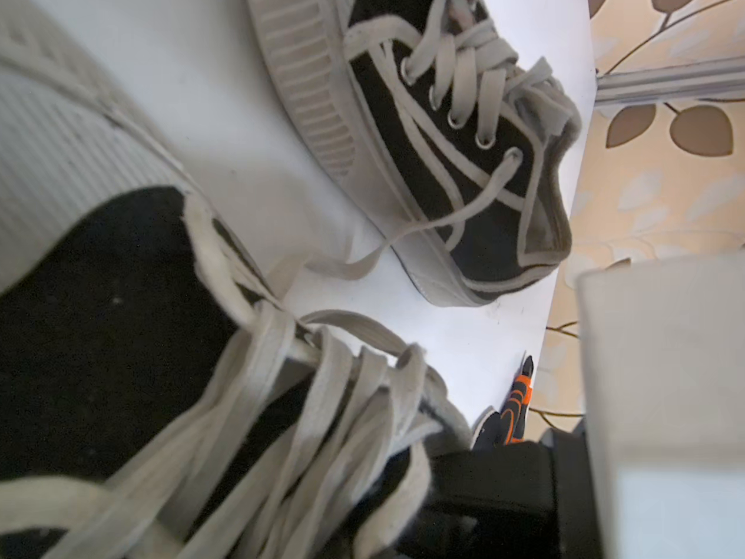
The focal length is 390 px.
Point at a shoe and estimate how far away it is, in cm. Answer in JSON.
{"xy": [440, 131], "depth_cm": 16.1}
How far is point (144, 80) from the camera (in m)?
0.110
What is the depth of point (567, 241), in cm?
23.9
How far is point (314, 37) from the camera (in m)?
0.124
